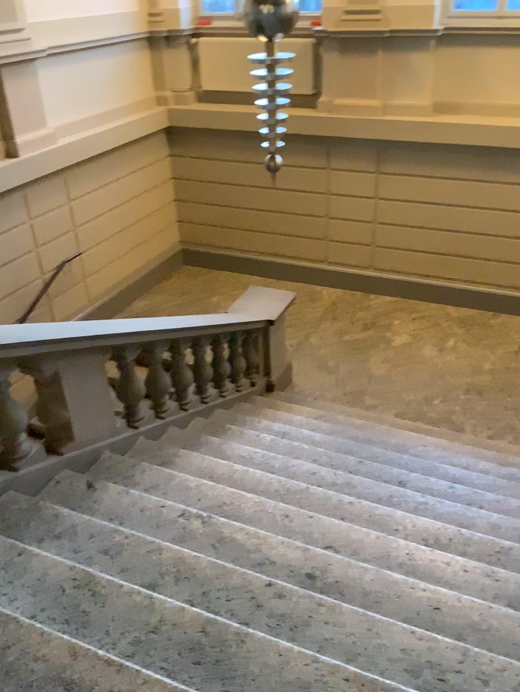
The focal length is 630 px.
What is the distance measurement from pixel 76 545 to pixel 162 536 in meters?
0.37

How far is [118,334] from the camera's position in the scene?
351 centimetres

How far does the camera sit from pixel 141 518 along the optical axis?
2988 millimetres

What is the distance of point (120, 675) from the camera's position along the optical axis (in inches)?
73.7

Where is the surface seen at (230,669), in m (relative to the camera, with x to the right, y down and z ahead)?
(-0.09, 1.04, 2.04)

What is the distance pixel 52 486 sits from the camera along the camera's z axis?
10.4ft

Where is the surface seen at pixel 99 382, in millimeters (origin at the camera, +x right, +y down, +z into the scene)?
(-917, 209, 3621)

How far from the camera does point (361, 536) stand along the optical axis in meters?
3.09

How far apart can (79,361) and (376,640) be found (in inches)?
80.0

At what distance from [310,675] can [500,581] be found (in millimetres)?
1212

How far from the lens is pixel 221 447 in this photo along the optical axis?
4.16 m

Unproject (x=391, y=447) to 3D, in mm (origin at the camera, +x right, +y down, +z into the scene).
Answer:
(969, 752, 4653)

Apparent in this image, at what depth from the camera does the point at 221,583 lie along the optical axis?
250 centimetres

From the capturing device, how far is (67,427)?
344 centimetres

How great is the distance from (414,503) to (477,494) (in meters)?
0.52

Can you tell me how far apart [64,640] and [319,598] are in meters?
0.98

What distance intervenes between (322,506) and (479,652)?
1235 mm

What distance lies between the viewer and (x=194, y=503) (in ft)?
10.6
